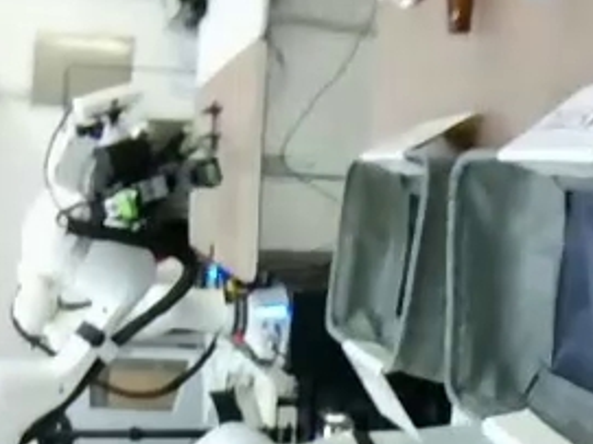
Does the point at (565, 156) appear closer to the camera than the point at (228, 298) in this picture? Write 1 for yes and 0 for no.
1
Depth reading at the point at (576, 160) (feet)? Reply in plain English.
I'd say 1.5 ft.
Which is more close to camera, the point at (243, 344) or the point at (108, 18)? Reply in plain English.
That would be the point at (243, 344).
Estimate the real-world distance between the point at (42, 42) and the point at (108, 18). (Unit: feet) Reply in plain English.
Roughly 1.7 ft in a straight line.
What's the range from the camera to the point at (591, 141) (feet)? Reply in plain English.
It's 1.5 ft away.
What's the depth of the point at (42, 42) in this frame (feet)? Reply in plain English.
18.9 ft, roughly.
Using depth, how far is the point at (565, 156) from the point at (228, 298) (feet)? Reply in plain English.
That's roughly 5.1 ft.
